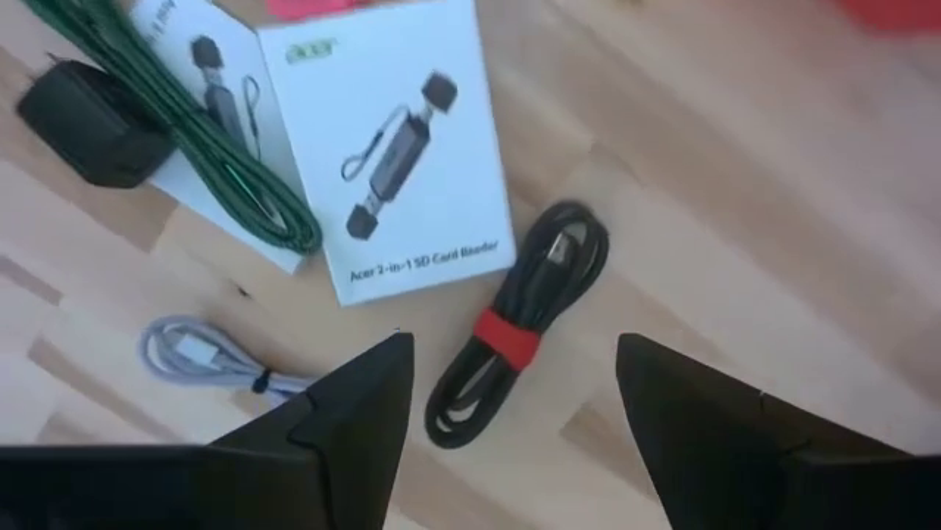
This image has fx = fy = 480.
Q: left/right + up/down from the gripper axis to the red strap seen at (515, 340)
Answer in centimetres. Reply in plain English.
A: The alignment correction needed for the red strap seen at (515, 340) in the gripper's frame is 0.9 centimeters to the right and 5.1 centimeters down.
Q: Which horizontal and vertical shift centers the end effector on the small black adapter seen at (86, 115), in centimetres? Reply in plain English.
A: Translate 15.9 centimeters to the left and 4.7 centimeters up.
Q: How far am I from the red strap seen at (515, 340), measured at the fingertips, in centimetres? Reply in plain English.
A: Something like 10.9 centimeters.
